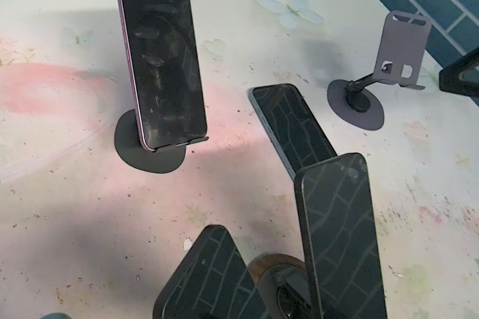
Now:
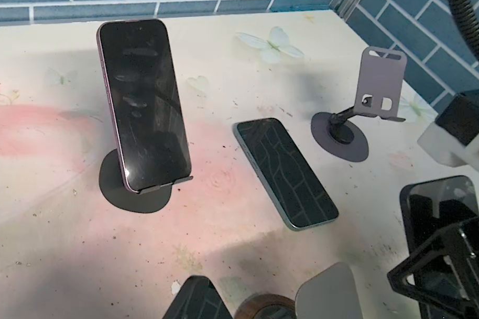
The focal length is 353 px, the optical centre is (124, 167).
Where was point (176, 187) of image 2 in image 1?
[190, 149]
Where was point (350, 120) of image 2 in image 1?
[368, 88]
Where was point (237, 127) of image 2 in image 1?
[253, 92]
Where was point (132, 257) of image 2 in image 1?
[146, 214]
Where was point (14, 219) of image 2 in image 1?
[32, 174]
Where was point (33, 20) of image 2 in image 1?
out of view
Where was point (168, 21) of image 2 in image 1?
out of view
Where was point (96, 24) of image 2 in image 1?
out of view
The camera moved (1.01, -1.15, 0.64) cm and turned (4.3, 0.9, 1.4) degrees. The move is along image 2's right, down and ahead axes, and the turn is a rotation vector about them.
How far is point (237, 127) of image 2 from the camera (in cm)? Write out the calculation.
In image 1: (253, 92)
Lens distortion: small, but non-square pixels can throw off triangulation
Estimated depth ≈ 46.3 cm
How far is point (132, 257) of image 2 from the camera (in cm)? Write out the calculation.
In image 1: (146, 214)
Lens distortion: small, but non-square pixels can throw off triangulation
Estimated depth ≈ 34.7 cm
